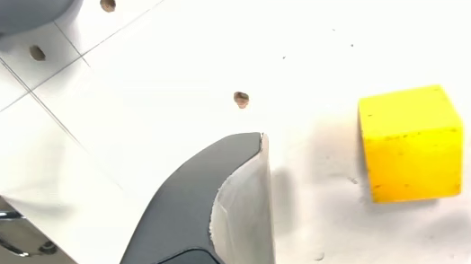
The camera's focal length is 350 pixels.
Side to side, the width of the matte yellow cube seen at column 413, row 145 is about 4.2 centimetres.
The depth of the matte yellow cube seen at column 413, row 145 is 15.6 centimetres.
